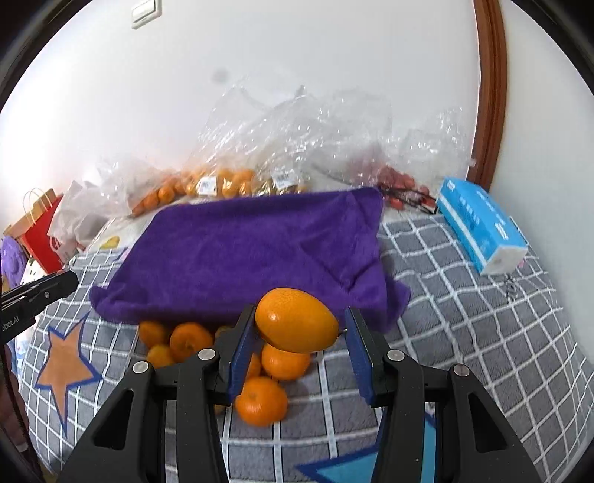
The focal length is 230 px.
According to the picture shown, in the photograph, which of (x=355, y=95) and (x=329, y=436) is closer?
(x=329, y=436)

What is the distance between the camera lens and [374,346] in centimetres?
8.1

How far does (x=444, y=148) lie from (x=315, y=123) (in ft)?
0.847

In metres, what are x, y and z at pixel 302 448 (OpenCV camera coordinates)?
(0.001, 0.149, 0.128)

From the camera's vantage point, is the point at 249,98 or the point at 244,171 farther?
the point at 244,171

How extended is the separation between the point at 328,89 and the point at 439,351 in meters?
0.479

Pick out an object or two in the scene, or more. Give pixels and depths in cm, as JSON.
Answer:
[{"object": "large oval orange fruit", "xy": [296, 320], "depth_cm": 10.1}, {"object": "grey checked blanket", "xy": [464, 316], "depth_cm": 19.2}, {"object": "blue tissue pack", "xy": [483, 227], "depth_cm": 22.1}]

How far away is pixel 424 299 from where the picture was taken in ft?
0.700

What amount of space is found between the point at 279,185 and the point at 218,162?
145 mm

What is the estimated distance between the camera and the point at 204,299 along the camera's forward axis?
24.2cm

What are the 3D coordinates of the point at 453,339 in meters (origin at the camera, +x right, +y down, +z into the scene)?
(0.143, 0.081, 0.169)

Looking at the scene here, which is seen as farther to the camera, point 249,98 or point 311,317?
point 249,98

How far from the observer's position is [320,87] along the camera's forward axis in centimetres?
37.6

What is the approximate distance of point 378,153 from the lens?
1.070 ft

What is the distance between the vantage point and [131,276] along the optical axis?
0.807 ft

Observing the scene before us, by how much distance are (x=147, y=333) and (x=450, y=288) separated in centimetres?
33.5

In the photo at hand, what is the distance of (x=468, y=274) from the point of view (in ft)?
0.751

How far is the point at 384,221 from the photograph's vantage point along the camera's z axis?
334 millimetres
